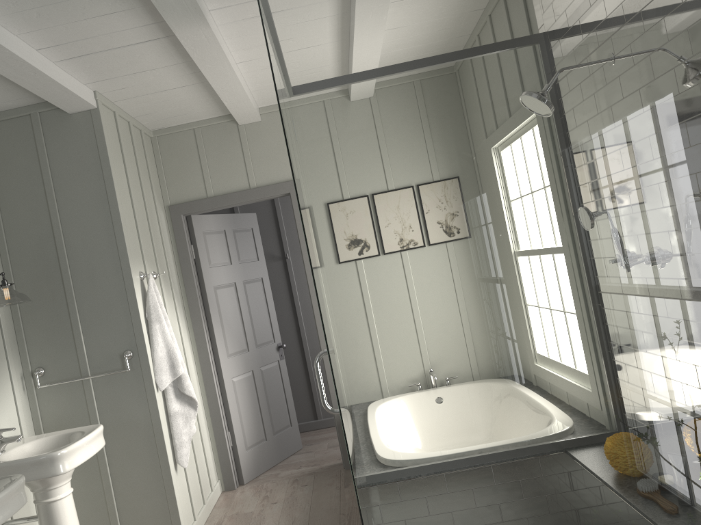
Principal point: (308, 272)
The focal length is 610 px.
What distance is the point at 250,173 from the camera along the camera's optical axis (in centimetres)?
455

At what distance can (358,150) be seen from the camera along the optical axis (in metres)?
1.64

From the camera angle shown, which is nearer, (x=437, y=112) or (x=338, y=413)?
(x=437, y=112)

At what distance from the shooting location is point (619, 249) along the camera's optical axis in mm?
1601

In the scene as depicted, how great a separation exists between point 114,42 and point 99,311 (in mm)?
1519

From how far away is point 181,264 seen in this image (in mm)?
4560

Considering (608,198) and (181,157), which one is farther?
(181,157)

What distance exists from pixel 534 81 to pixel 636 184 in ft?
1.26

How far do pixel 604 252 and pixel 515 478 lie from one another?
65 centimetres

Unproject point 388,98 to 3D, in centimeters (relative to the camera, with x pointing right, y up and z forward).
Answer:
(22, 47, 163)

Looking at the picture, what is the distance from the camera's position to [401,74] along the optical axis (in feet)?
5.35

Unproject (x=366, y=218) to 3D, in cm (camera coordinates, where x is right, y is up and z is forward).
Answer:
(16, 15, 164)

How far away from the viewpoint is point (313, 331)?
19.2ft

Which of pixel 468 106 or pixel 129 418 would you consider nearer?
pixel 468 106

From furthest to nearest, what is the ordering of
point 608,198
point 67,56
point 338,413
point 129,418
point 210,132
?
point 210,132 > point 129,418 > point 67,56 > point 338,413 > point 608,198

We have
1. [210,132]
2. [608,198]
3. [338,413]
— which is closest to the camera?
[608,198]

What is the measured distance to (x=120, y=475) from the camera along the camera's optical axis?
3573 mm

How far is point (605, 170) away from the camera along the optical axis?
63.1 inches

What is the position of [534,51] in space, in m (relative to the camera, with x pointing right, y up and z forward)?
(0.60, 0.59, 1.61)

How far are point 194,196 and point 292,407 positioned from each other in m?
2.01

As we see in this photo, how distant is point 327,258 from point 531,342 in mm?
588

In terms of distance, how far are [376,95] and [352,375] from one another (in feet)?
2.50

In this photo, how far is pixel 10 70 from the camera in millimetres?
2826
